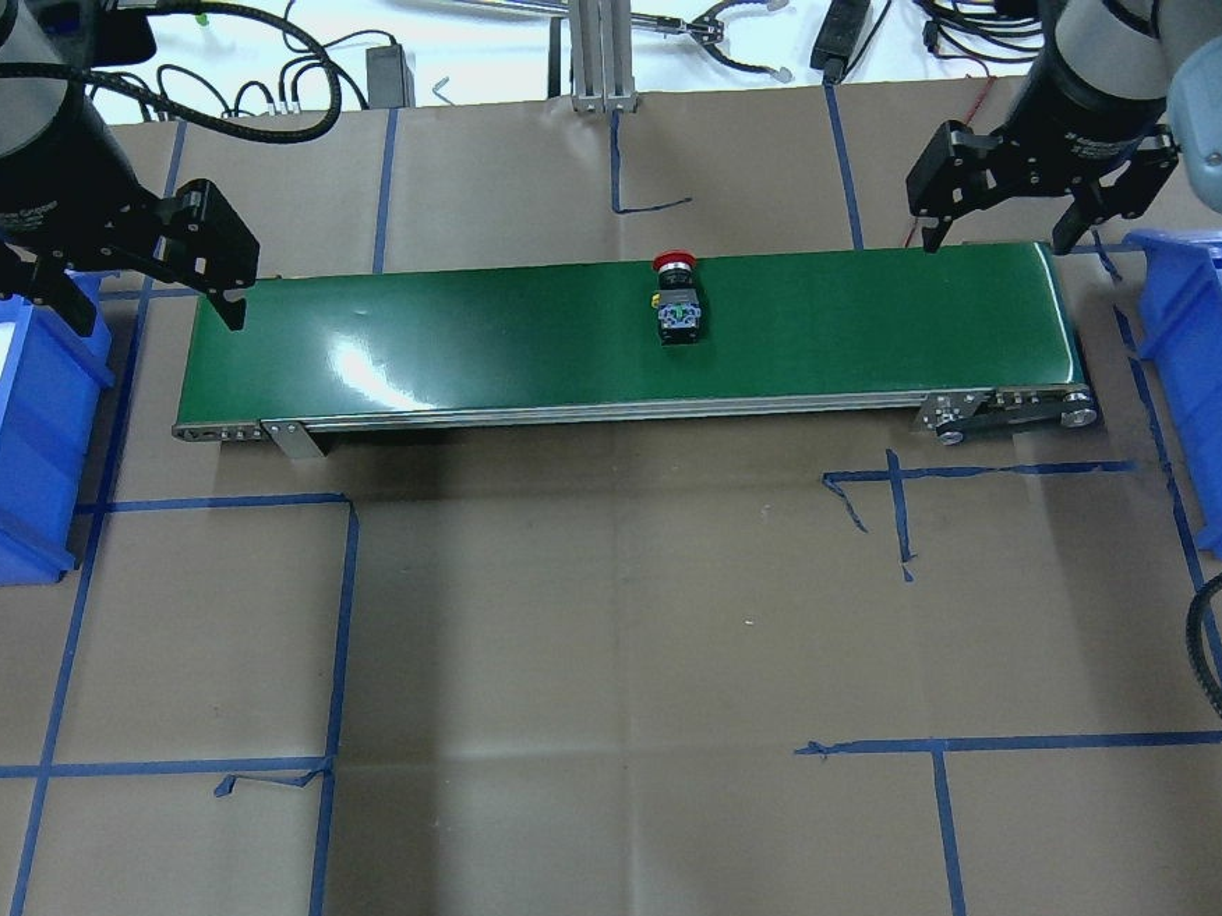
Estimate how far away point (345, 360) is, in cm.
87.2
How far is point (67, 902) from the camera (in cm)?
76.6
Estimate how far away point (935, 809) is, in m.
0.757
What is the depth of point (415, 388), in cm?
86.0
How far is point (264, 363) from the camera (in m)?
0.876
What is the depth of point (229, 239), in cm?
51.3
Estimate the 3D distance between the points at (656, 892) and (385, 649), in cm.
29.8
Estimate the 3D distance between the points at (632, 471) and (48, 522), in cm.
51.8
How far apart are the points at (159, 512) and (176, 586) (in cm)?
8.0
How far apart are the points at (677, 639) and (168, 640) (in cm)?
44.1
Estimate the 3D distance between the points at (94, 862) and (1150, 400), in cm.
99.0
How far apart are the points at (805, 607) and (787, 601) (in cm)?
1.6
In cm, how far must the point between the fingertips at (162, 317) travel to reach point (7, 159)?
15.7
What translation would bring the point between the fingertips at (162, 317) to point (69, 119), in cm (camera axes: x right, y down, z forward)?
2.9, -5.8, -15.6
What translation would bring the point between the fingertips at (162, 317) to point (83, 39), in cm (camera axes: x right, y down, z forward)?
2.6, -10.1, -13.9
